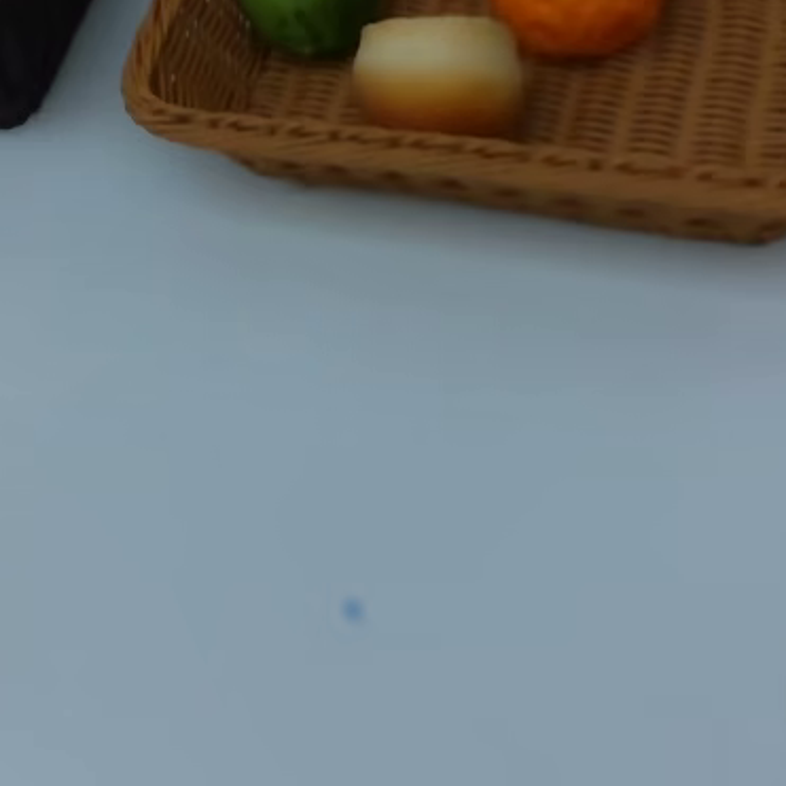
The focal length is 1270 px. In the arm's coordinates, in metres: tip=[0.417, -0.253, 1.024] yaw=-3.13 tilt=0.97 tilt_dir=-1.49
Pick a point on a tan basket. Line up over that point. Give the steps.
Tan basket: pixel (520, 179)
Going straight down, the gripper lands: below the image
Gap right in the image ≈ 0.048 m
Gap up in the image ≈ 0.240 m
Image right, in the arm's axes = (cos(yaw), sin(yaw)) = (cos(-3.13), sin(-3.13)) = (-1.000, -0.012)
Image up, in the arm's axes = (-sin(yaw), cos(yaw)) = (0.012, -1.000)
Move = gap right × image right + gap up × image up = 0.048 × (-1.000, -0.012) + 0.240 × (0.012, -1.000) = (-0.045, -0.241) m
Target = tip + move = (0.417, -0.253) + (-0.045, -0.241) = (0.372, -0.494) m
Length of the move = √((-0.045)² + (-0.241)²) = 0.245 m
Already lined up (within 0.02 m)? 0.245 ≥ 0.02, so no
